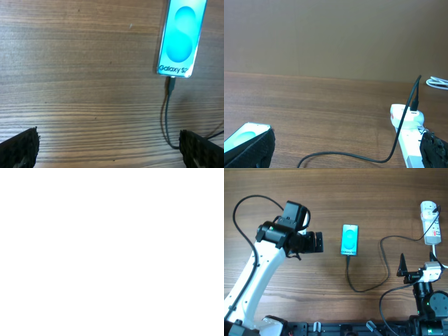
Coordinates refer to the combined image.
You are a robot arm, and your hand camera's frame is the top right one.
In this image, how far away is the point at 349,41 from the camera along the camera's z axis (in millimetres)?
573

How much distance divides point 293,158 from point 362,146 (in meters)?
0.141

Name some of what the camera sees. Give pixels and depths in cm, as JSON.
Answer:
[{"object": "socket", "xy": [410, 128], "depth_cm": 32.5}]

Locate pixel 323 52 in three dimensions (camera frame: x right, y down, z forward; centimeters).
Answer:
(-4.8, -12.5, 60.5)

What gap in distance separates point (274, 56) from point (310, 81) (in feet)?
0.603

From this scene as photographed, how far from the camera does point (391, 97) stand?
50.6 cm

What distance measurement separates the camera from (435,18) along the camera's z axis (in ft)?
1.640

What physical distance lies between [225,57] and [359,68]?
0.560 meters

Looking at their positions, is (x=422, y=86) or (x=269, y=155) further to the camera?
(x=422, y=86)

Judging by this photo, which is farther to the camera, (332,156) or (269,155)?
(332,156)

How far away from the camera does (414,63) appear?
0.578 m

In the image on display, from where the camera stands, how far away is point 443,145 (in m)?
0.070

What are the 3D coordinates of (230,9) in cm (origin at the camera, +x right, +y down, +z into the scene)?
(-38.1, -27.2, 57.7)

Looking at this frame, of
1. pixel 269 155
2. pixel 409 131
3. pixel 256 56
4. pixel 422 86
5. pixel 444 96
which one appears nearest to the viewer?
pixel 269 155

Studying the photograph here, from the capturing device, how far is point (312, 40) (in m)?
0.589

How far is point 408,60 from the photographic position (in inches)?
22.73

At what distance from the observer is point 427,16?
501mm

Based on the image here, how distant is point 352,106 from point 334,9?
342mm
